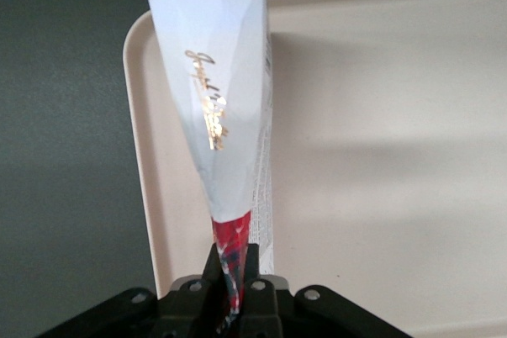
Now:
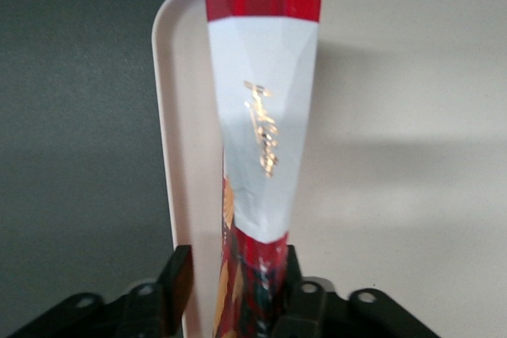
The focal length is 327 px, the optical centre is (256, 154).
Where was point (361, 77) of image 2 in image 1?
[317, 86]
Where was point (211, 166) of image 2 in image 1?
[183, 173]
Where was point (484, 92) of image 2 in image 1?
[429, 96]
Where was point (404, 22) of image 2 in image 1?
[353, 35]
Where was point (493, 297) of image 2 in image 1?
[448, 282]
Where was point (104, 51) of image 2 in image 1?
[80, 70]
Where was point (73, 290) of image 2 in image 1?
[57, 295]
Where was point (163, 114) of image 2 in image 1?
[136, 126]
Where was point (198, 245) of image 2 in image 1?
[175, 247]
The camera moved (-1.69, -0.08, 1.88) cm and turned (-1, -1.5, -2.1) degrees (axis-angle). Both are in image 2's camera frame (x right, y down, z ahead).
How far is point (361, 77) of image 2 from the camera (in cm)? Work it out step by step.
In image 1: (317, 86)
Lens distortion: small
Without the rotation = (317, 86) rotated by (1, 1.5, 2.1) degrees = (329, 82)
Shift in x = 329 − 361 = -32 px
Pixels from centre = 329 − 256 = 73 px
Depth = (focal length × move right − pixels from centre × move ahead) ÷ shift = (327 × (-1.69) − 73 × 1.88) ÷ (-32) = (-552.63 − 137.24) ÷ (-32) = -689.87 ÷ (-32) = 21.6 cm
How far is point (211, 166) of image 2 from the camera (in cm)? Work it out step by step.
In image 1: (183, 173)
Lens distortion: small
Without the rotation = (183, 173) rotated by (1, 1.5, 2.1) degrees = (191, 165)
Shift in x = 191 − 211 = -20 px
Pixels from centre = 191 − 256 = -65 px
Depth = (focal length × move right − pixels from centre × move ahead) ÷ shift = (327 × (-1.69) − (-65) × 1.88) ÷ (-20) = (-552.63 − (-122.2)) ÷ (-20) = -430.43 ÷ (-20) = 21.5 cm
